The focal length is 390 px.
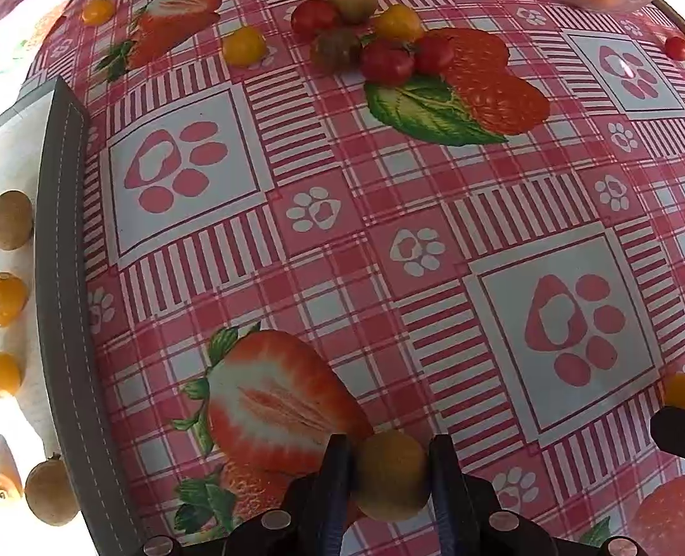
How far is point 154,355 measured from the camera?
13.1 centimetres

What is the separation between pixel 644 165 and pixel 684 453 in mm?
138

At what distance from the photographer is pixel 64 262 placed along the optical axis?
0.125 meters

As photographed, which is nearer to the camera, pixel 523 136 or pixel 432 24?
pixel 523 136

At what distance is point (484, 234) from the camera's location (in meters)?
0.138

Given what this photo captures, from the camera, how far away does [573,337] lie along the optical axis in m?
0.127

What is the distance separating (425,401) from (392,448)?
2.7 cm

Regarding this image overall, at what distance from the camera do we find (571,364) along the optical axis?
0.409 ft

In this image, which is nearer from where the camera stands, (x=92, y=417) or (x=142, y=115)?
(x=92, y=417)

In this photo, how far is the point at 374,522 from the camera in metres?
0.113

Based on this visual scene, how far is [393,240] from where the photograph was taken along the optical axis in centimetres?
13.9

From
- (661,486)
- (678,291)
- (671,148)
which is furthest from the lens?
(671,148)

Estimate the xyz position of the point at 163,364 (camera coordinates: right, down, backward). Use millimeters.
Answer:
(-66, 29, -130)

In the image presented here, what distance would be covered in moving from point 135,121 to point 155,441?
14.2 cm

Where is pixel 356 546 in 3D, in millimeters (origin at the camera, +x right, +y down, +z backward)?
(3, 91, -111)

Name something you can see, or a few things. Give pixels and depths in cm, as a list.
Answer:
- tablecloth (449, 217): 14.1 cm

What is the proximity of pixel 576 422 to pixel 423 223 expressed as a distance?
94mm

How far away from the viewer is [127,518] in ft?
0.347
